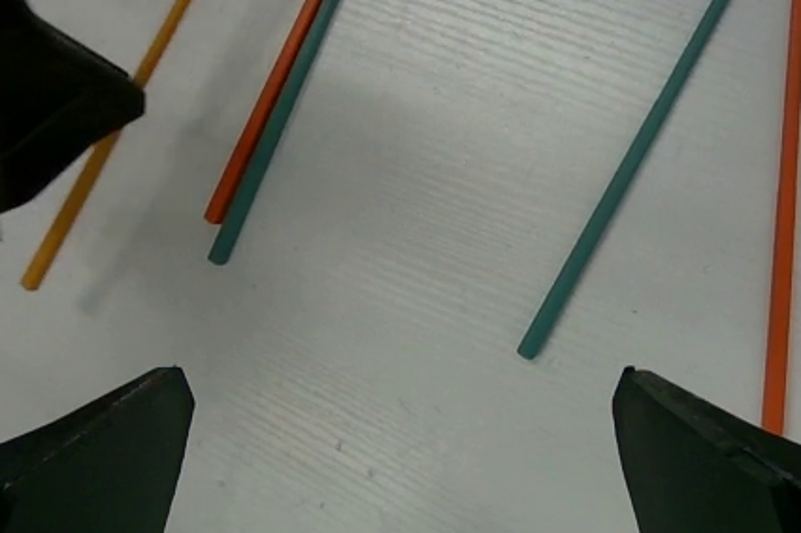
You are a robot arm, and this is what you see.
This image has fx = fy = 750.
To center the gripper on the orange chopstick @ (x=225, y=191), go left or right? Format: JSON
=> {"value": "left"}
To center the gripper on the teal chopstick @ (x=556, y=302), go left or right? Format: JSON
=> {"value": "right"}
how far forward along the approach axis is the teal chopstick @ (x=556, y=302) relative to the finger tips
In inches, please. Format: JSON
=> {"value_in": 3.6}
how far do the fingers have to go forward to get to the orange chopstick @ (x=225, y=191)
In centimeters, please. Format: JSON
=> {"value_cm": 15.4}
